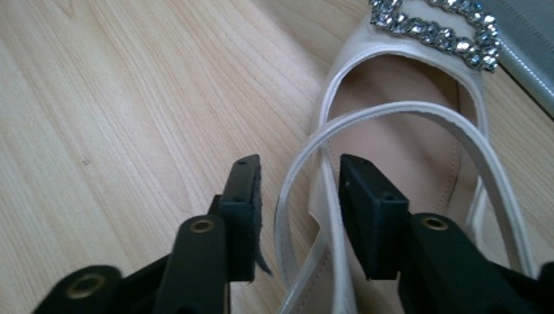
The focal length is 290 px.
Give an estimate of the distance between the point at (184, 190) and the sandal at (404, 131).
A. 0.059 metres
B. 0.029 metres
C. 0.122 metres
C.

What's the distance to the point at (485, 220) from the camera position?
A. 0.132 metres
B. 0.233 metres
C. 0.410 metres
A.

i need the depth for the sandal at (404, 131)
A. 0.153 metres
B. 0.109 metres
A.

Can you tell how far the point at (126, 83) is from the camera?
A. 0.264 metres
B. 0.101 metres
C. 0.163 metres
C.

